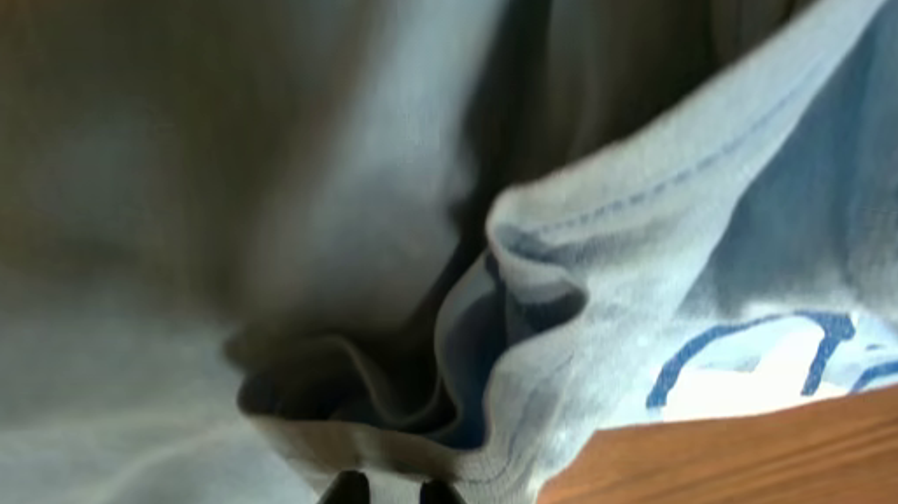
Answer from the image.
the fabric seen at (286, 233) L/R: left
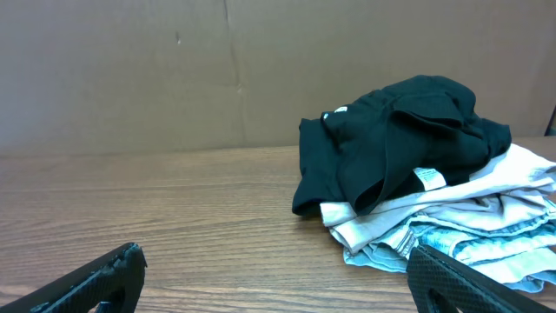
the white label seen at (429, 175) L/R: right
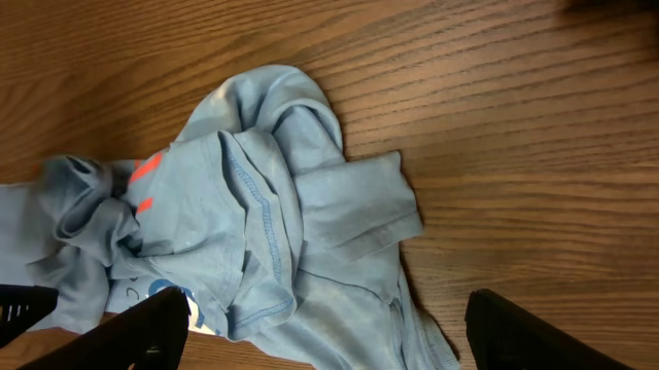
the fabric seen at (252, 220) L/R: left
